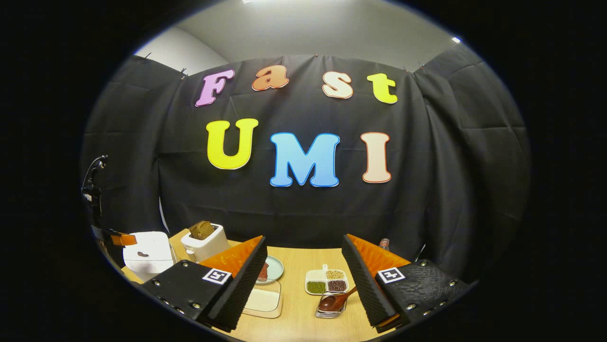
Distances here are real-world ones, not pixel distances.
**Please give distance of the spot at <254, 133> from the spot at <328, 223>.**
0.66 m

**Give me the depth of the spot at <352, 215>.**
0.75 m

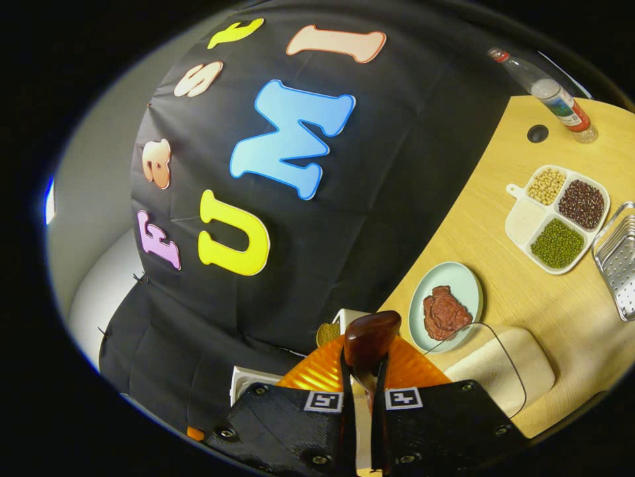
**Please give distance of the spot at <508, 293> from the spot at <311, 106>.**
0.64 m

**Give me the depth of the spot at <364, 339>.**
0.08 m

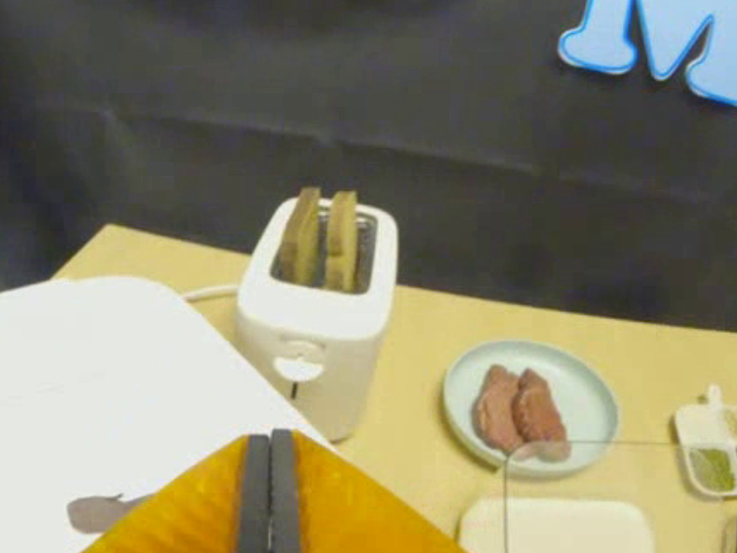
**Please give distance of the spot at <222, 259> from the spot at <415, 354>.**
0.33 m

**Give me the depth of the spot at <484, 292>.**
0.90 m

